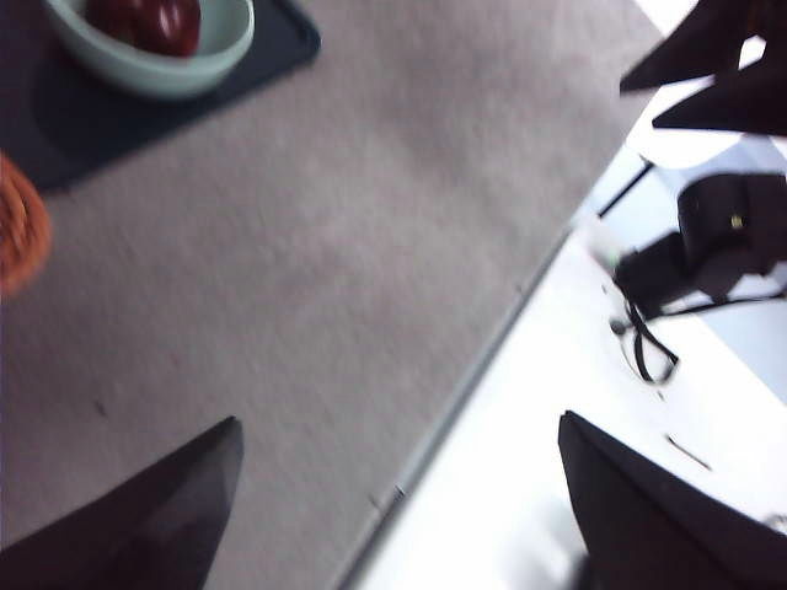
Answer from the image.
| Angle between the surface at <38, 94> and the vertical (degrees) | 89 |
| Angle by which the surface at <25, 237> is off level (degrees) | 16 |
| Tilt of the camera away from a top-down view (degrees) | 38 |
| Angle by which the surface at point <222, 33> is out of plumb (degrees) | 26 |
